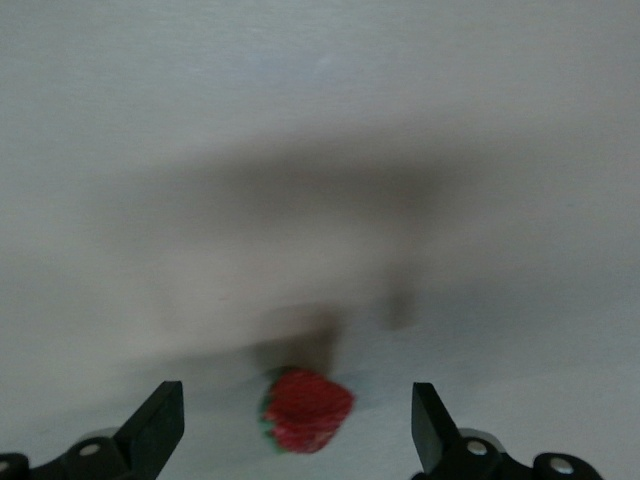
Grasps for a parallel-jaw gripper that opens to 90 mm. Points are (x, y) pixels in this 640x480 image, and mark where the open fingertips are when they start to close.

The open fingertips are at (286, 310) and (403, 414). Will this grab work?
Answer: No

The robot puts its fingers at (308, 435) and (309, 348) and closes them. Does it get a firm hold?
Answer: Yes

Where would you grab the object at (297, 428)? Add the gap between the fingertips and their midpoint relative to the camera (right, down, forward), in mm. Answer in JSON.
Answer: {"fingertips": [[235, 389], [379, 401]], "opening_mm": 60, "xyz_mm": [-6, 63, 161]}

